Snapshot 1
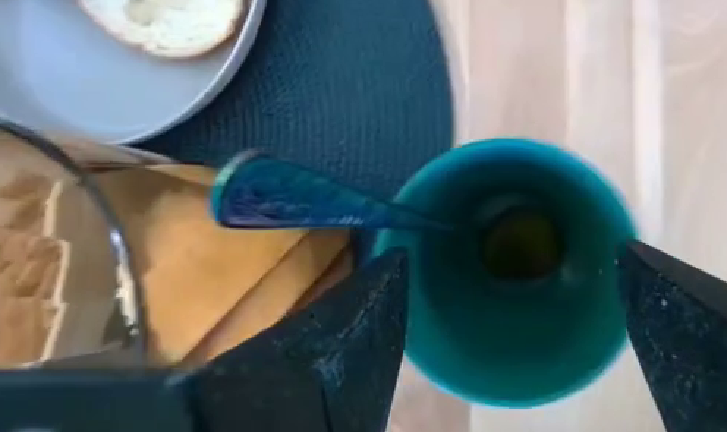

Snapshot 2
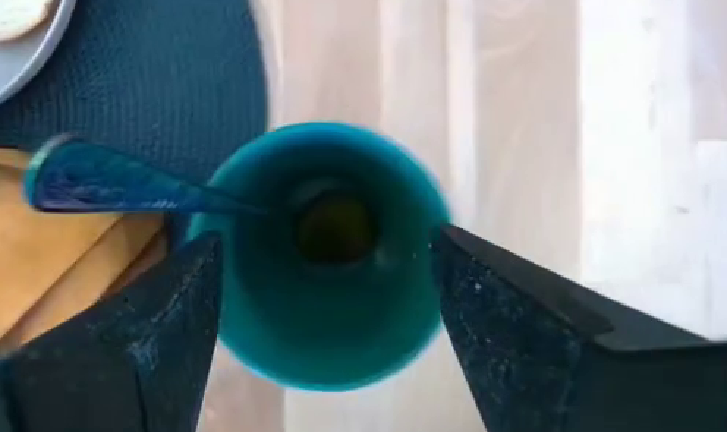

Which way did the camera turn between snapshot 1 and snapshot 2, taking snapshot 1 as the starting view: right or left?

Right

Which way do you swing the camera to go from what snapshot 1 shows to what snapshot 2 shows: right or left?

Right

